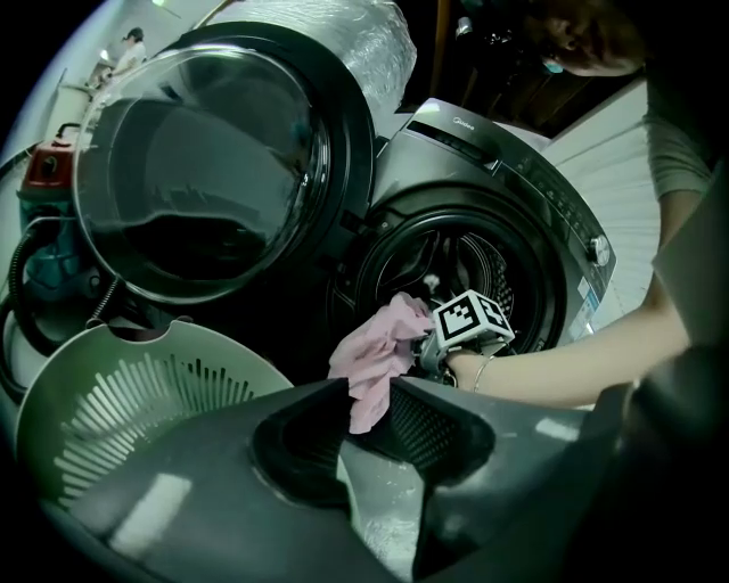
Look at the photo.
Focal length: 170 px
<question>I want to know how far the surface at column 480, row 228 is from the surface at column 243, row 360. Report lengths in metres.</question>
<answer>Approximately 0.433 m.</answer>
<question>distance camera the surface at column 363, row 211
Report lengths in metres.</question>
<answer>Approximately 0.261 m.</answer>
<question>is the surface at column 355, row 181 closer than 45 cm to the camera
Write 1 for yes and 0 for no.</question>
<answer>1</answer>
